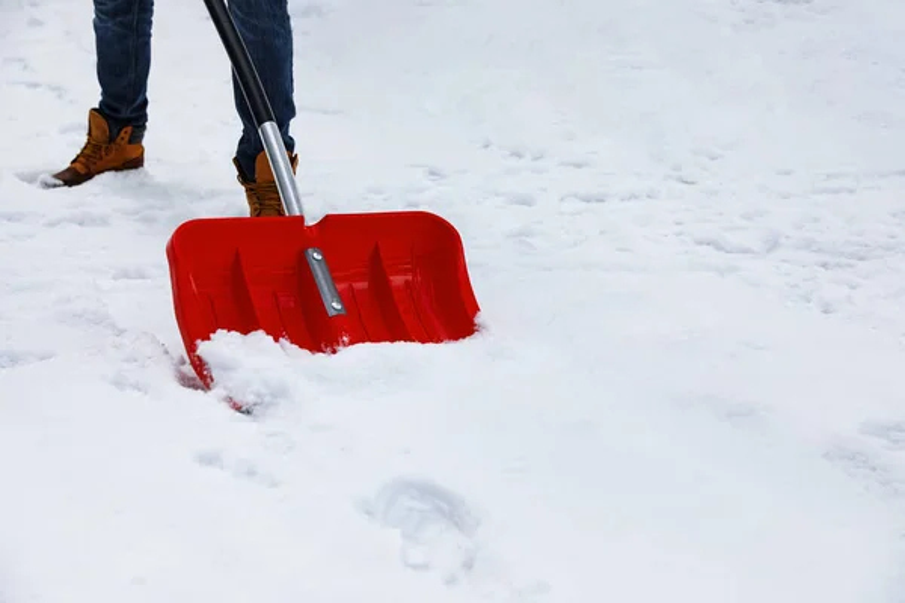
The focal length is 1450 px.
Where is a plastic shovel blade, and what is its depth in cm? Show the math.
Location: (287, 293)
Edge pixels: (172, 281), (468, 281)
Apparent span = 468 − 172 = 296 px
Physical span ≈ 53.0 cm
Distance from the camera = focal length × physical span / apparent span = 1450 × 53.0 / 296 = 259.6 cm
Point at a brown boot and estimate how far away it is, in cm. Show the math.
Location: (103, 153)
Edge pixels: (56, 178), (142, 131)
Apparent span = √((142 − 56)² + (178 − 131)²) = 98 px
Physical span ≈ 22.6 cm
Distance from the camera = focal length × physical span / apparent span = 1450 × 22.6 / 98 = 334.4 cm
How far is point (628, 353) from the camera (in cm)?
264.7
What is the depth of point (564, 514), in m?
2.160
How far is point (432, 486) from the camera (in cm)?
216.8
